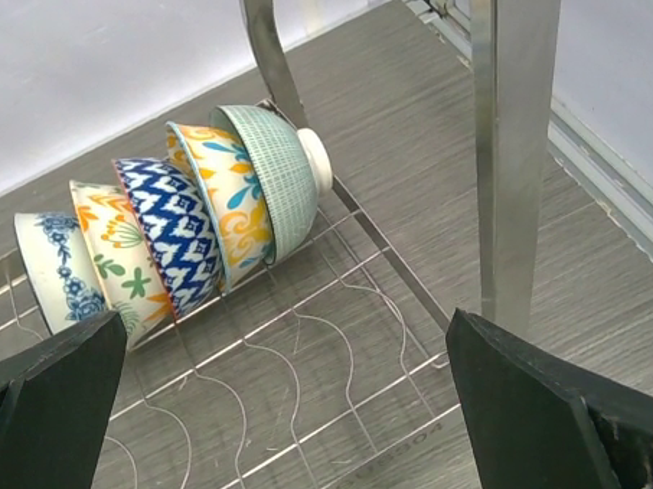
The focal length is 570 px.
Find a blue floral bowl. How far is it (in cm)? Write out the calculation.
Pixel: (166, 201)
Edge pixels: (149, 159), (205, 299)
Size in the image = sqrt((205 - 149)^2 + (299 - 159)^2) = 151 px
Physical size ≈ 9.6 cm
Distance = focal length * physical size / size in the image = 570 * 9.6 / 151 = 36.2 cm
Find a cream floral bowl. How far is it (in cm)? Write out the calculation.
Pixel: (121, 258)
Edge pixels: (91, 183), (150, 331)
Size in the image = sqrt((150 - 91)^2 + (331 - 183)^2) = 159 px
Physical size ≈ 10.0 cm
Distance = focal length * physical size / size in the image = 570 * 10.0 / 159 = 35.8 cm
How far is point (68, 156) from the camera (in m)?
0.619
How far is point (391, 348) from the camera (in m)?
0.389
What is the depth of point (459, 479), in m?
0.333
